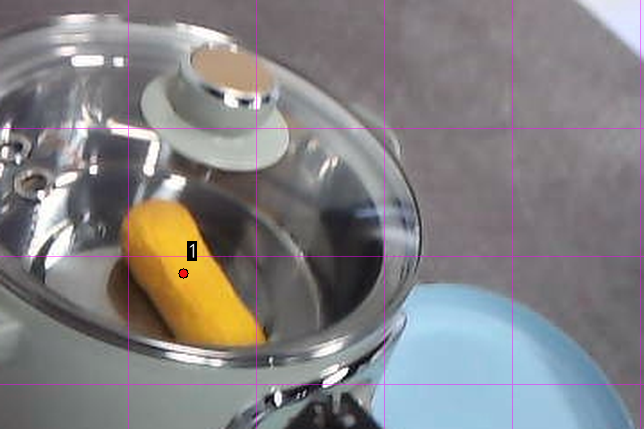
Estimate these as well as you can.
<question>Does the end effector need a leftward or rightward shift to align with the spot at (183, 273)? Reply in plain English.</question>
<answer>Measured against the claw, the spot at (183, 273) lies left.</answer>
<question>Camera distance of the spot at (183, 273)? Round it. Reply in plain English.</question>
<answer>The z-distance from the camera to the spot at (183, 273) is 42 cm.</answer>
